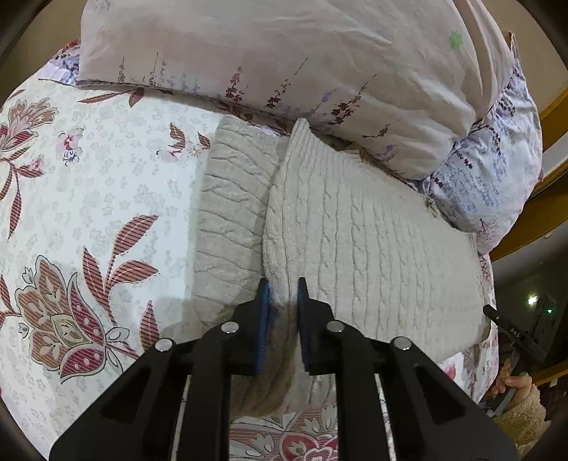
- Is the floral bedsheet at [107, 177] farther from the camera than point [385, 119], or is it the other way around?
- point [385, 119]
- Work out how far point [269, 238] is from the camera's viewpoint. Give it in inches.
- 4.8 inches
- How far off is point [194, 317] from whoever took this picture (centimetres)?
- 10.8 centimetres
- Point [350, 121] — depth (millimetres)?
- 184 millimetres
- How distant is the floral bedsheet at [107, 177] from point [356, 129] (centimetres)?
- 22.0 centimetres
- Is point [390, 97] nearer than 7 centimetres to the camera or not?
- no
